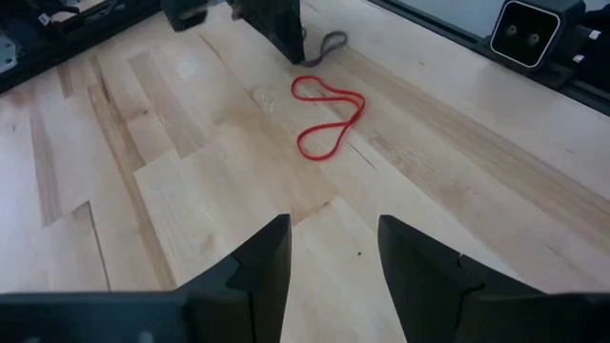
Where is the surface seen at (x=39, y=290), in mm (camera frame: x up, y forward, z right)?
(-89, 234, -205)

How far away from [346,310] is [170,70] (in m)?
0.329

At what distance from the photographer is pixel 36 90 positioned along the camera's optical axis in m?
0.400

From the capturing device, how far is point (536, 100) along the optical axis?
9.44 inches

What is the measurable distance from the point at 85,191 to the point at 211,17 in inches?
10.78

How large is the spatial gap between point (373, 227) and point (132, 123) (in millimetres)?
270

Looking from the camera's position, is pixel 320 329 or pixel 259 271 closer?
pixel 259 271

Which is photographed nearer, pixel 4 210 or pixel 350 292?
pixel 350 292

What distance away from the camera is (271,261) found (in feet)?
0.234

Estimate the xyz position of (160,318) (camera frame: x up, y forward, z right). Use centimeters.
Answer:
(-1.7, 3.5, -1.7)

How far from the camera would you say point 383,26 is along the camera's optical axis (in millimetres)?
330

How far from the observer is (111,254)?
0.783ft

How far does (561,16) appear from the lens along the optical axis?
21.2 cm

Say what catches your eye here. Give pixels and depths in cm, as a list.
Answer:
- figure eight (349, 123): 26.3 cm

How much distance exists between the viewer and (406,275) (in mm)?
82

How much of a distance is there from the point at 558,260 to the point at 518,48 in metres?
0.167

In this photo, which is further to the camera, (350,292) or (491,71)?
(491,71)

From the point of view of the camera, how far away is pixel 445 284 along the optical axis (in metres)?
0.064
